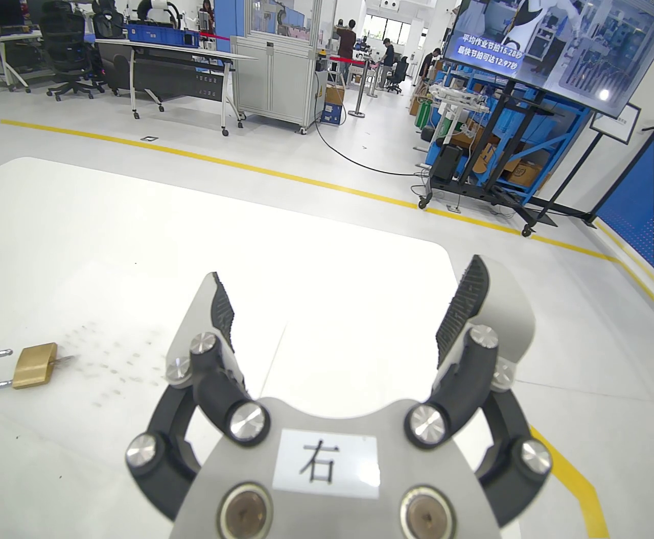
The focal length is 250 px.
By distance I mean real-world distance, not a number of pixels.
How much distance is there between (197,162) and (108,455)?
2.396 m

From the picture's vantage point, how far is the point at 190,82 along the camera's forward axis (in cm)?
254.7

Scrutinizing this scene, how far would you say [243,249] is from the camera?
406mm

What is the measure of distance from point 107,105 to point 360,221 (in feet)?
11.679

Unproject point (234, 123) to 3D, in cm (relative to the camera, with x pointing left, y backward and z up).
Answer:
(120.8, -298.2, 165.3)

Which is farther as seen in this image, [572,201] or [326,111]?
[326,111]

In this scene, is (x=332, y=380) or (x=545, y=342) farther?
(x=545, y=342)

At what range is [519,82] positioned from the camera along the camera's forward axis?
1.653 metres

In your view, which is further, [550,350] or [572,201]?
[572,201]

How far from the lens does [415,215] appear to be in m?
2.070

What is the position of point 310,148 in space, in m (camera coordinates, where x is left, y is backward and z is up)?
(0.235, -2.834, 1.252)

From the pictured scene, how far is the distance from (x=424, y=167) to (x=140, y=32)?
3413 millimetres

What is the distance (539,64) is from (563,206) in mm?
1699

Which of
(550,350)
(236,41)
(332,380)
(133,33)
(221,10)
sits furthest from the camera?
(221,10)

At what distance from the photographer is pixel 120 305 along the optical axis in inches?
11.59

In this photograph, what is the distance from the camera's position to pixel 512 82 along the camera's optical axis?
67.26 inches

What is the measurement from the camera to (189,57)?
96.12 inches

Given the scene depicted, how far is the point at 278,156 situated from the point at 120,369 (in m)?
2.573

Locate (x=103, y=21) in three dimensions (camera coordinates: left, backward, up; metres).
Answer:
(3.022, -2.734, 3.089)

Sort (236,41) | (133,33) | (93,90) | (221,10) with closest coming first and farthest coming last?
(133,33)
(236,41)
(93,90)
(221,10)

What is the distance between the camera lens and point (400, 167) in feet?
9.508

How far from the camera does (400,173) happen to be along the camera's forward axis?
274.6cm

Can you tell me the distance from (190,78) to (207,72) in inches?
8.33
